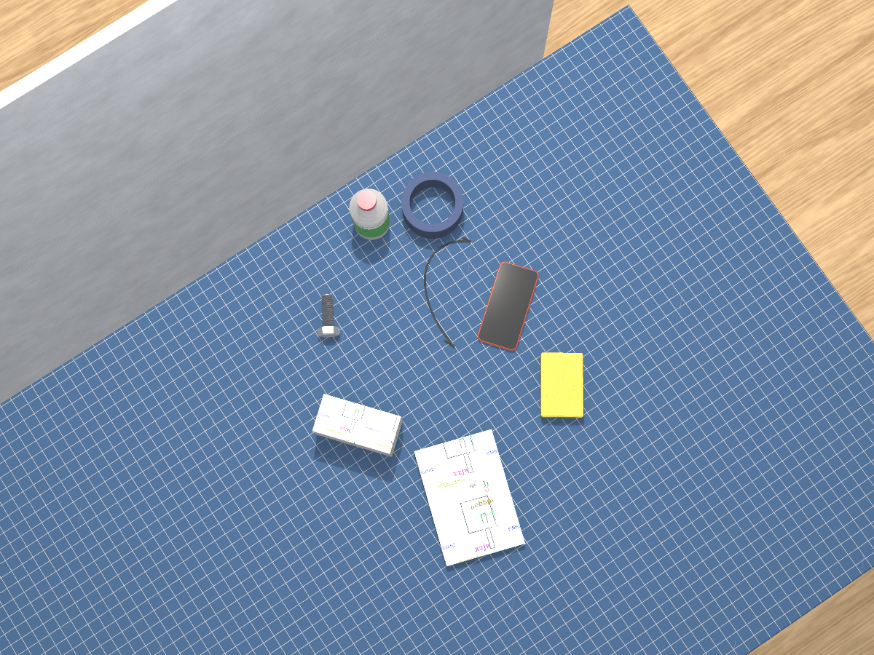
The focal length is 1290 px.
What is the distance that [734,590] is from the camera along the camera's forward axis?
6.820 ft

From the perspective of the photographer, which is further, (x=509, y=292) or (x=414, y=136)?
(x=414, y=136)

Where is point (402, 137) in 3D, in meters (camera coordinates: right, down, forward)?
(-0.076, -0.418, 2.852)

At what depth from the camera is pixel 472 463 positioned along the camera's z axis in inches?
82.74

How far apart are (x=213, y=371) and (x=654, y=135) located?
0.844 meters

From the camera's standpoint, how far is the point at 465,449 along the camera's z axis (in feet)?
6.908

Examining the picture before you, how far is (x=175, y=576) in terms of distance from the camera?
6.863 ft

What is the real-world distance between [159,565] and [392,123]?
42.85 inches

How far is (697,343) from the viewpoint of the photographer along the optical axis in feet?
7.039

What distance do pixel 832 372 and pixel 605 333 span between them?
0.377 m

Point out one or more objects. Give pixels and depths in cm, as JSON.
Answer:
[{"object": "bolt", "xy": [328, 318], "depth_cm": 213.5}, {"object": "box", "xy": [357, 425], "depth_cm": 205.6}]

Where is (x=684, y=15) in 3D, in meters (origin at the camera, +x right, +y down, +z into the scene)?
(0.588, -0.741, 3.072)

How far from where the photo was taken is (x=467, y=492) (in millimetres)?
2094

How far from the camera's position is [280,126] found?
7.723 feet

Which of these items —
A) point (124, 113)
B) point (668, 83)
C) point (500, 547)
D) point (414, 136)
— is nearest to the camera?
point (124, 113)

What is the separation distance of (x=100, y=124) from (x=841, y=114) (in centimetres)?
183.3

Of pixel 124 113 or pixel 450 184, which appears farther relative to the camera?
pixel 450 184

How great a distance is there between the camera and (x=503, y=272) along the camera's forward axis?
216.0 cm
